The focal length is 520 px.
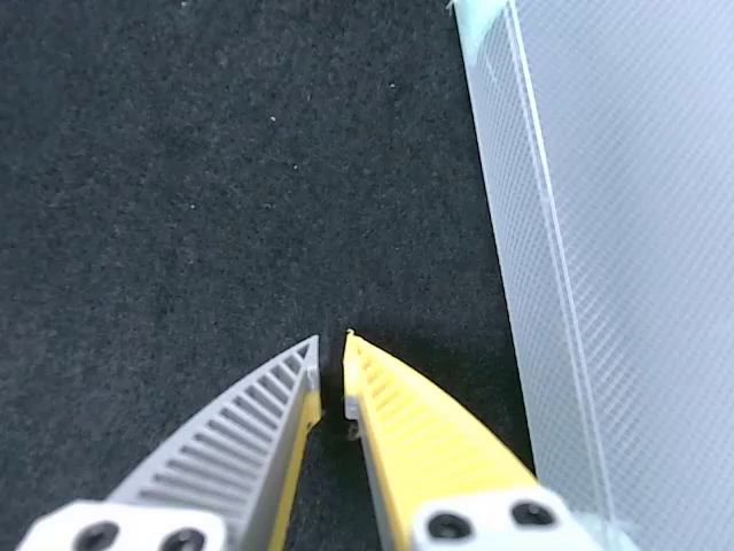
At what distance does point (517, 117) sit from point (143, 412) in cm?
12.1

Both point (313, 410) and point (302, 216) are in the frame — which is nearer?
point (313, 410)

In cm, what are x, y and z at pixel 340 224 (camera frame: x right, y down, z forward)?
(-0.4, -1.2, 13.8)

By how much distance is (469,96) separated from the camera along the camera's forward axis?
0.142 metres

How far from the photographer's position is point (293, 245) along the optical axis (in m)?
0.137

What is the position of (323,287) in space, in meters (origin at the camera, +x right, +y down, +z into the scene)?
(-0.008, 0.005, 0.137)

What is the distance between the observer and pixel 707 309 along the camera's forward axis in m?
0.140

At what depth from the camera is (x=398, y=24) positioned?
0.463 feet

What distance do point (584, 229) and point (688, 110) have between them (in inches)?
1.77

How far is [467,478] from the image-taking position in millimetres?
81

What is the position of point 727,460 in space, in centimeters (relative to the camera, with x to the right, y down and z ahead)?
(9.7, 5.0, 13.5)

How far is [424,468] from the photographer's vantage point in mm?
84

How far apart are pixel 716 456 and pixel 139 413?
0.488 ft

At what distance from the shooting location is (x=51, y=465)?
0.430 ft

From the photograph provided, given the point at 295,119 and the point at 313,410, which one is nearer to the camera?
the point at 313,410

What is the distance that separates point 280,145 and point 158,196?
0.034m

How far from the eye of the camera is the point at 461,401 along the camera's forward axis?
0.137 metres

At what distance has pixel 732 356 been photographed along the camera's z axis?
0.139m

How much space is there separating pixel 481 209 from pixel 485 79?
0.112 feet

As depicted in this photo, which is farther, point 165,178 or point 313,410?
point 165,178
